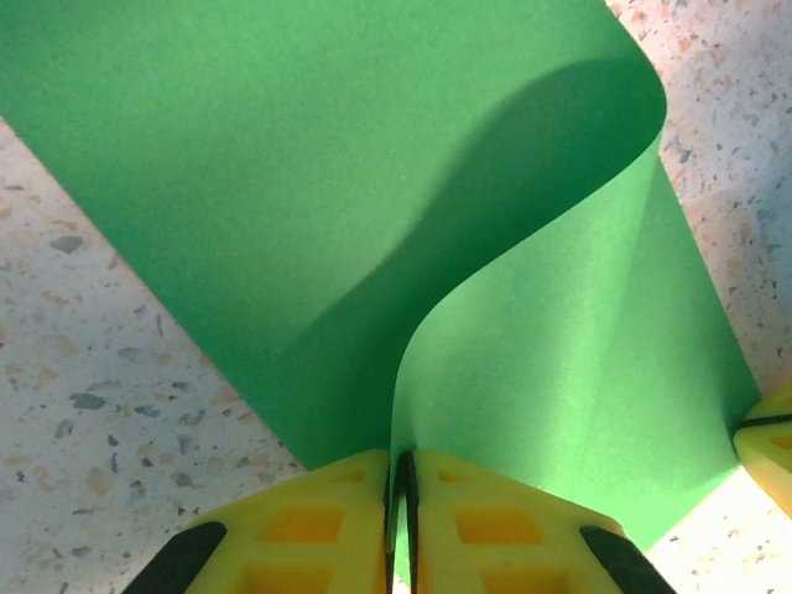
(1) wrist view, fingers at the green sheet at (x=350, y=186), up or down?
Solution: up
